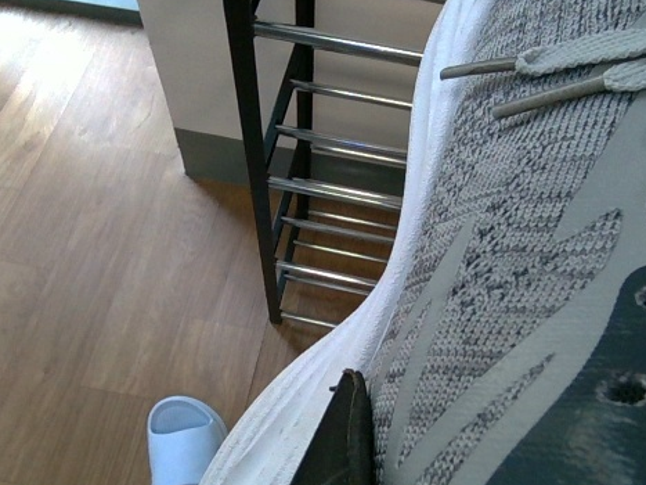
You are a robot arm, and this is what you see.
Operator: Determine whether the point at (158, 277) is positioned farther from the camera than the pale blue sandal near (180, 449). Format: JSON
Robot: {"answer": true}
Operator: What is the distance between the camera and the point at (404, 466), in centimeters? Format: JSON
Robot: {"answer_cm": 7.1}
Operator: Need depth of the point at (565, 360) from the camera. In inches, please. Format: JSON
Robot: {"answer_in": 2.6}
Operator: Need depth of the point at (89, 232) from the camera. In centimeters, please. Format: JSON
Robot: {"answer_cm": 78.8}
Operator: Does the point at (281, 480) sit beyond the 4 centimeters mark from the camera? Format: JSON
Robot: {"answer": true}
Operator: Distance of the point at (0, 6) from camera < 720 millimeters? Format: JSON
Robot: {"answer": false}
